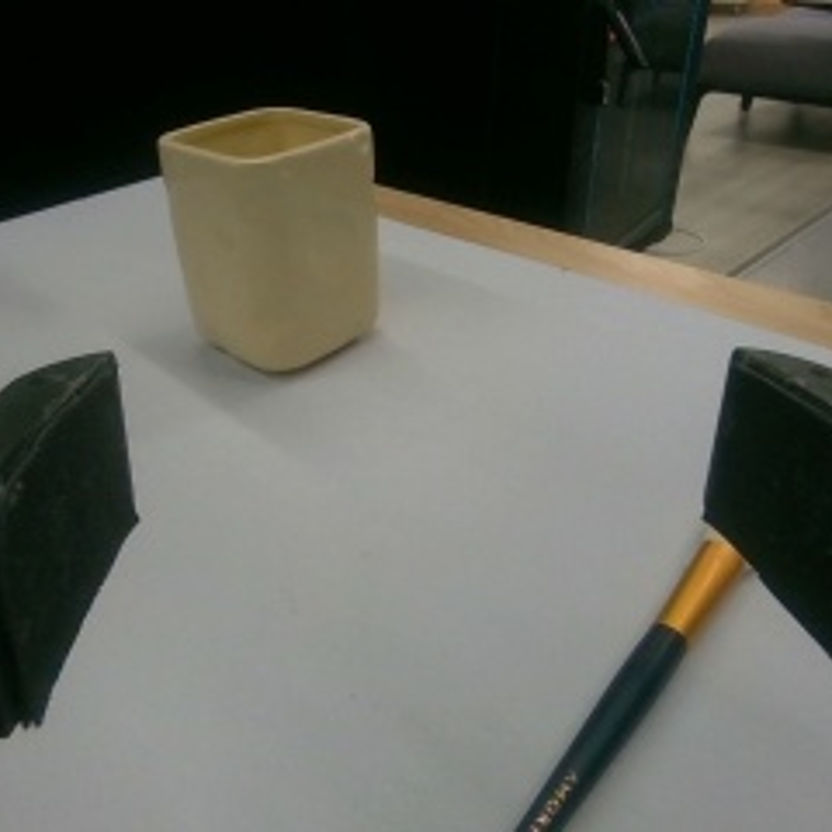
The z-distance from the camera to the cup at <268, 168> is 12.7 in.
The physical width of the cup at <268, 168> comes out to 3.9 in.
